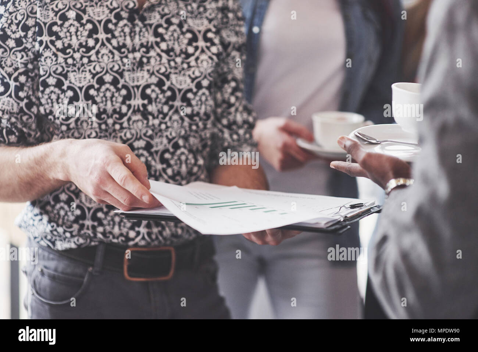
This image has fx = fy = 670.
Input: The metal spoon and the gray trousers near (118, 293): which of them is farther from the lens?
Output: the gray trousers
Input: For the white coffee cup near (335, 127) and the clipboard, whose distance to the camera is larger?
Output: the white coffee cup
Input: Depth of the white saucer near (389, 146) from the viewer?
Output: about 92.8 centimeters
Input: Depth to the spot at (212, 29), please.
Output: about 123.3 centimeters
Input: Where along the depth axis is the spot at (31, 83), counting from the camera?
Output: about 111.6 centimeters
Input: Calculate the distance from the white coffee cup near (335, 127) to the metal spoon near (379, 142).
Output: about 34.4 centimeters
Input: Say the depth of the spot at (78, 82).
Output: about 113.2 centimeters
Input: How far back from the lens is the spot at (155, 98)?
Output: about 118.2 centimeters
